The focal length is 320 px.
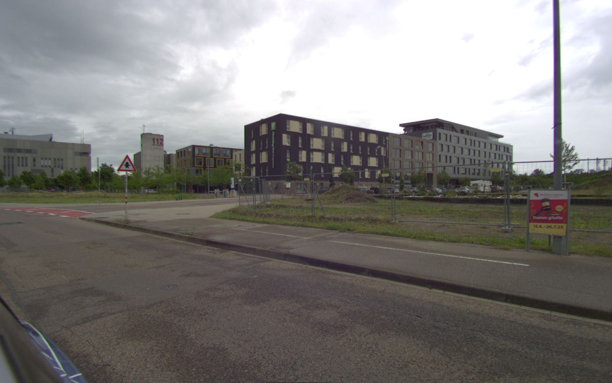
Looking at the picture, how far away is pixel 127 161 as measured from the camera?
14152mm

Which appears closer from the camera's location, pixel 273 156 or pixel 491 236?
pixel 491 236

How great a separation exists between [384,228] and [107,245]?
28.7 feet

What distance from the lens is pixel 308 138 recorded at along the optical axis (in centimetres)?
6953

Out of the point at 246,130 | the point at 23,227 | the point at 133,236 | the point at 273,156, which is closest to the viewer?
the point at 133,236

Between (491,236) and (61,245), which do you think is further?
(61,245)

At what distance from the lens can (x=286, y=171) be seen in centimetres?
5404

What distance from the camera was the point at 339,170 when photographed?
248ft

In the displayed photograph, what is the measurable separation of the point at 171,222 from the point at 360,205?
18036 millimetres

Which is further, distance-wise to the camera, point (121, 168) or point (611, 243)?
point (121, 168)

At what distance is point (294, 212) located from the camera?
2028 centimetres

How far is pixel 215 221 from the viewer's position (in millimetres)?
14729

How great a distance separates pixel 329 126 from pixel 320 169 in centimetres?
1020

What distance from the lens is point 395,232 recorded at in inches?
381

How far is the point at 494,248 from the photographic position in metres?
7.08

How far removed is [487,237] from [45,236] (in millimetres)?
14964

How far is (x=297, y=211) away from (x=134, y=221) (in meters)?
9.90

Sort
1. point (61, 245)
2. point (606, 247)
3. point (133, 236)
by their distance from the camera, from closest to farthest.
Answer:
point (606, 247)
point (61, 245)
point (133, 236)

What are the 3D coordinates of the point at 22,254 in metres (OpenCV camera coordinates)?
(-7.16, 1.61, 8.15)

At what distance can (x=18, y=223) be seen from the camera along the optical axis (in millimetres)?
17680

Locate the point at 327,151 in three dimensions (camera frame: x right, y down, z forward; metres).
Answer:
(6.05, -8.66, 73.09)

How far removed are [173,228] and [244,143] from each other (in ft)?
218

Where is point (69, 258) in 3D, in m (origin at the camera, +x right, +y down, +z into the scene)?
(-5.61, 1.59, 7.70)
